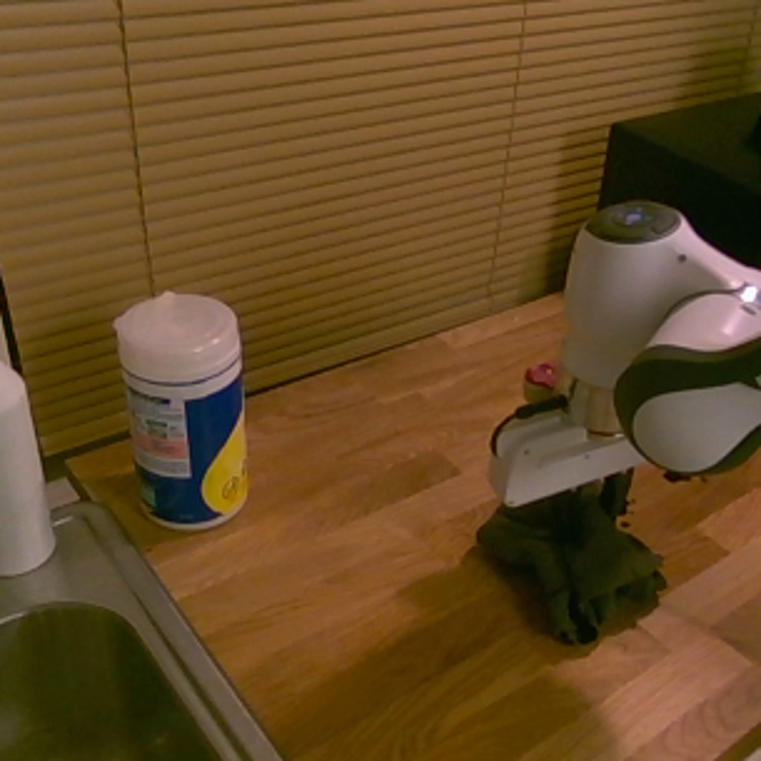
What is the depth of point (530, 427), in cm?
81.5
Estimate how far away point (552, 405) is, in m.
0.814
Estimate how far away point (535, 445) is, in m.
0.814
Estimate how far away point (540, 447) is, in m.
0.819
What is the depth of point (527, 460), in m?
0.822
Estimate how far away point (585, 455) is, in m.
0.849
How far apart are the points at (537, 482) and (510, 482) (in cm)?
2.7
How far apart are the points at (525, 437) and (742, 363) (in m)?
0.231
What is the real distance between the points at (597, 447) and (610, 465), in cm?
3.1
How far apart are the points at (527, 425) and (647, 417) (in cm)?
16.9
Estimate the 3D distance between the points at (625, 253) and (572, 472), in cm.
22.6
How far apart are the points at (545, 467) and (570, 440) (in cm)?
3.2
